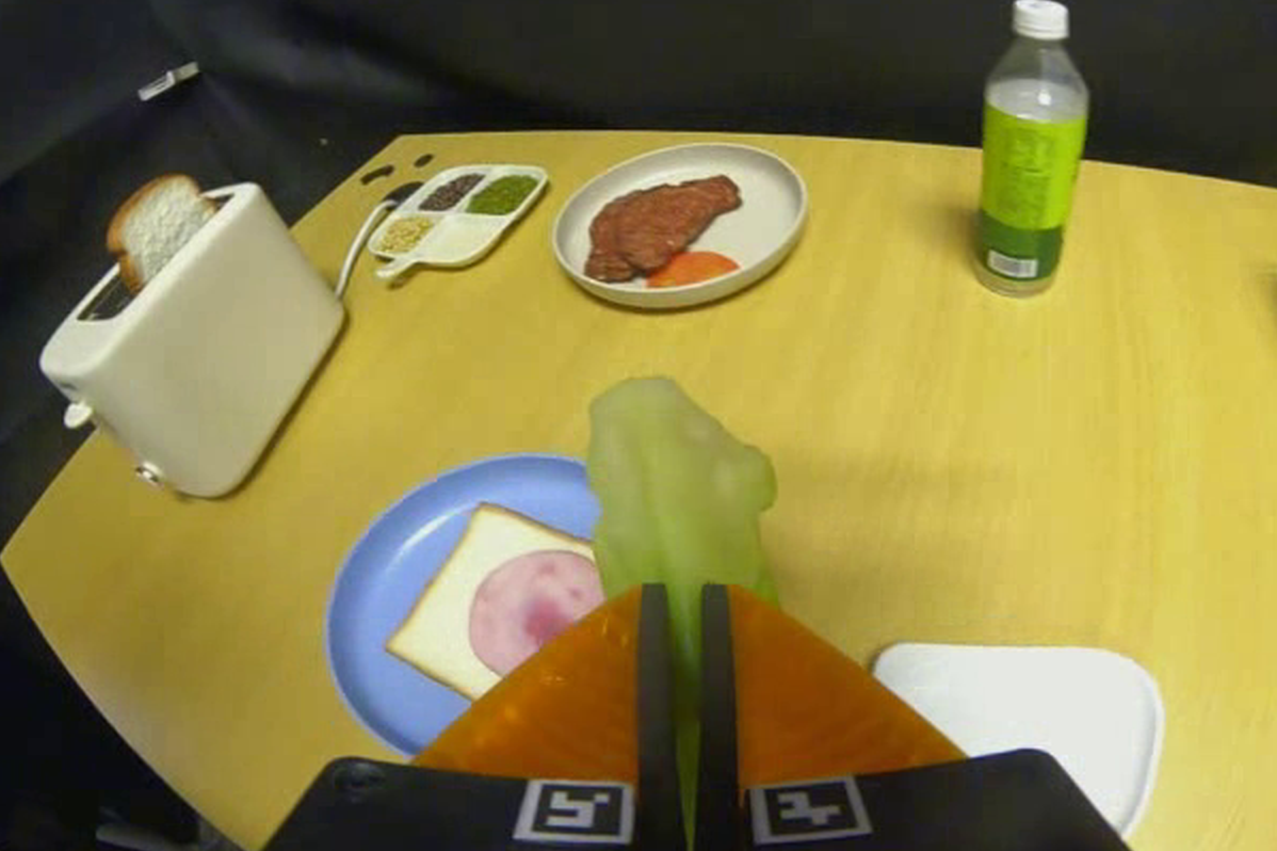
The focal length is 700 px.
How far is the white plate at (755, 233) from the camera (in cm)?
55.7
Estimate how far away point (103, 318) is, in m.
0.349
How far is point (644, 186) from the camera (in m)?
0.600
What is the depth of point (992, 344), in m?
0.416
